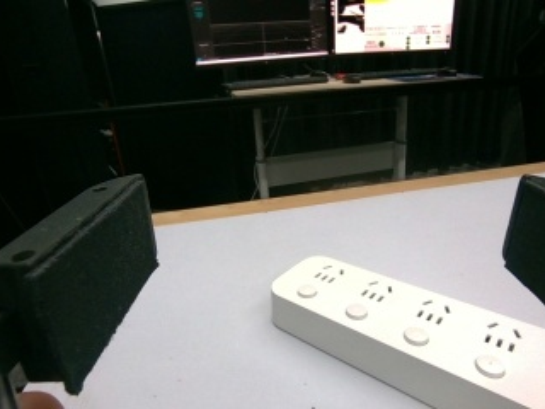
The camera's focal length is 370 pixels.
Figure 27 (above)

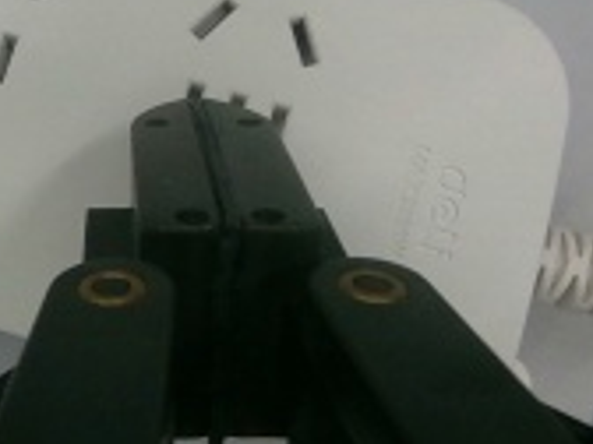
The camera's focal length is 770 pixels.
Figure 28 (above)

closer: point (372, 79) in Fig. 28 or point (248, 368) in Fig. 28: point (248, 368) in Fig. 28
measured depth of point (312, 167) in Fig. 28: 0.4 ft
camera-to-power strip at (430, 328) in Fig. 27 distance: 0.8 ft
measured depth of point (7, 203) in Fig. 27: 4.2 ft
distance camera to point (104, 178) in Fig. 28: 0.4 ft
